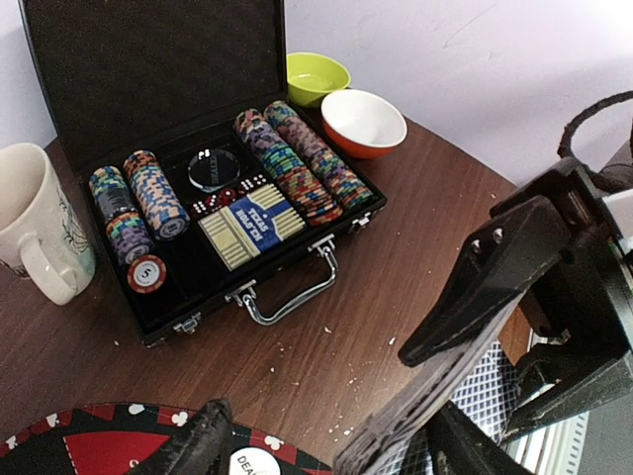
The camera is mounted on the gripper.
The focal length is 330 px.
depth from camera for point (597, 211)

I'd estimate 10.1 cm.

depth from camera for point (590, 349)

I'd estimate 10.9 cm.

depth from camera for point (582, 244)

I'd estimate 9.9 cm.

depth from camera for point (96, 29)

I'd estimate 22.5 cm.

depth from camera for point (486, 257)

I'd estimate 13.6 cm.

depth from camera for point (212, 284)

I'd estimate 29.4 cm.

